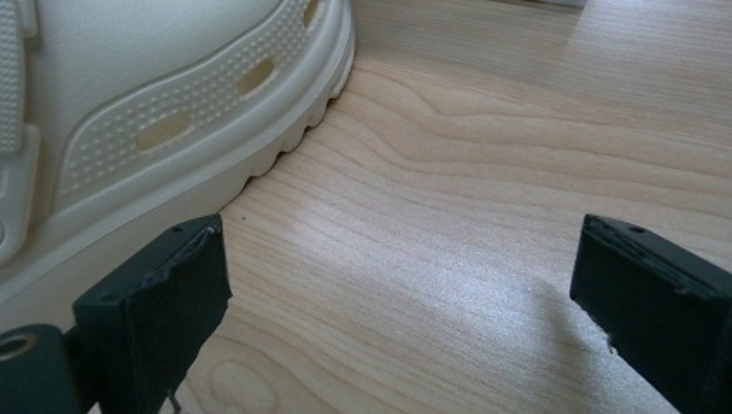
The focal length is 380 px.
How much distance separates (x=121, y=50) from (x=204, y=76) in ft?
0.075

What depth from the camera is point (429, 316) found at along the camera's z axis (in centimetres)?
11.6

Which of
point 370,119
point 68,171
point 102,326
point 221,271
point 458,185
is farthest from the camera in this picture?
point 370,119

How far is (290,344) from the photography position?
11.9cm

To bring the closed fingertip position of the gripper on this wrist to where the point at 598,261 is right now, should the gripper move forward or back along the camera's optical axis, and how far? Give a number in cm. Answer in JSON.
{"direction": "back", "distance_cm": 3.2}

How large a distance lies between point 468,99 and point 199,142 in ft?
0.344

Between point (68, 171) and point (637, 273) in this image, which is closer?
point (637, 273)

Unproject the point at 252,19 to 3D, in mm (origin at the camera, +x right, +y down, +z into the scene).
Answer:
(-38, -63, 126)

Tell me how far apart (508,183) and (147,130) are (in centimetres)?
12.0

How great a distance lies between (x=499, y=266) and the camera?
0.391 feet

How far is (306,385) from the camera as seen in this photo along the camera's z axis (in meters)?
0.113

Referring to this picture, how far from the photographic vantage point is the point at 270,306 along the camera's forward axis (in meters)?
0.127

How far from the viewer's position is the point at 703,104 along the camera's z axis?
0.437ft

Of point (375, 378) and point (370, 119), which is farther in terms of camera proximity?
point (370, 119)

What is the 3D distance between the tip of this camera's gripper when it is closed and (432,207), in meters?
0.026

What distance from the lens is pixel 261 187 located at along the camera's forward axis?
0.152 meters

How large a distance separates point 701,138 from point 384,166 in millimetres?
109

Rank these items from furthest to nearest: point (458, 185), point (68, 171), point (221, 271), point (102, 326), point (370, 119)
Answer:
point (370, 119), point (458, 185), point (68, 171), point (221, 271), point (102, 326)

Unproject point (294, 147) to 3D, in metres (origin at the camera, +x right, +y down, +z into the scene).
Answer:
(-0.030, -0.025, 0.157)

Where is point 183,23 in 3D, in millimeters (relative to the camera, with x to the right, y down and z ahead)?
(-55, -56, 114)

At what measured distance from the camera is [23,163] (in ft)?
0.310

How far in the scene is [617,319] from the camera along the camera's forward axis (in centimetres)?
7.7

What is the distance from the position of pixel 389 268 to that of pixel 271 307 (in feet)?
0.137

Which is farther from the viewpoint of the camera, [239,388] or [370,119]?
[370,119]

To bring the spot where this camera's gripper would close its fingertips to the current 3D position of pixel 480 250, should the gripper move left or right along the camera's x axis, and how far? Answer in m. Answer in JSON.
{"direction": "right", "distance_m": 0.029}

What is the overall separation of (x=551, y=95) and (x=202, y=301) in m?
0.143

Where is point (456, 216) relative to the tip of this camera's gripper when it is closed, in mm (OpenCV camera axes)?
(23, -3, 18)
